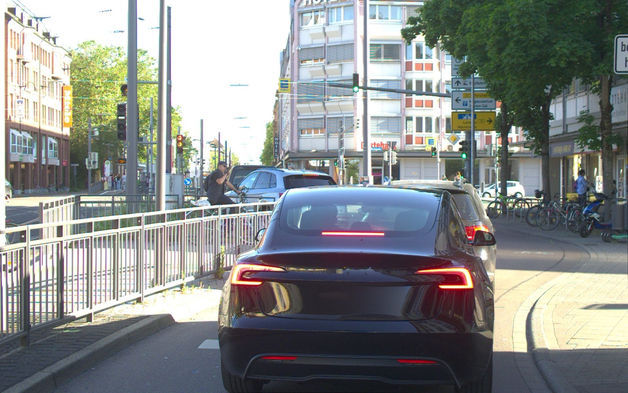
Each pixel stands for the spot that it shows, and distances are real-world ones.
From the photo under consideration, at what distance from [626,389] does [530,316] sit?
4299mm

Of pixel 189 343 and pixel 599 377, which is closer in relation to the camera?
pixel 599 377

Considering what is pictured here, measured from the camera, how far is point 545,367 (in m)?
9.11

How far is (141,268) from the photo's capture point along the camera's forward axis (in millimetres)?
11474

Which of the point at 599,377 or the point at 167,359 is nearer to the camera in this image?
the point at 599,377

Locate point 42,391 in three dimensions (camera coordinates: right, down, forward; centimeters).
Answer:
(-178, 130, 740)

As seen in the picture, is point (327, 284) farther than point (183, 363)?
No

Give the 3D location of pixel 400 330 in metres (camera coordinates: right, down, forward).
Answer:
(0.54, 0.83, 6.78)

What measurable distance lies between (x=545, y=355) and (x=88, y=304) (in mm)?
4727

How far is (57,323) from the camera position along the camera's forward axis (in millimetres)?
9379

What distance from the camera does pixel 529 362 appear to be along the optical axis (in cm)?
930

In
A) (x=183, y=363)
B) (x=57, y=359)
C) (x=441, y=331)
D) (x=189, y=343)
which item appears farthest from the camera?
(x=189, y=343)

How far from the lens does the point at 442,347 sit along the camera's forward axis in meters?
6.86

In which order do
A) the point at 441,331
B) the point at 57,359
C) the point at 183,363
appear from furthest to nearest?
the point at 183,363
the point at 57,359
the point at 441,331

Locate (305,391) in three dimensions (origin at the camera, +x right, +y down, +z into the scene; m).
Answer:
(-0.04, 1.22, 6.91)

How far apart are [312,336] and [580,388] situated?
231cm

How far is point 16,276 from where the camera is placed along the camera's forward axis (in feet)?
28.0

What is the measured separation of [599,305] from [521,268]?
4.90 meters

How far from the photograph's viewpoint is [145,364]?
29.4ft

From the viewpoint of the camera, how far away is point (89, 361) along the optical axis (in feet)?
27.9

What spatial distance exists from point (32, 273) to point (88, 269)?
126 cm

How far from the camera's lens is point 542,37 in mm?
27335

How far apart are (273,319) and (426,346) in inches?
37.4
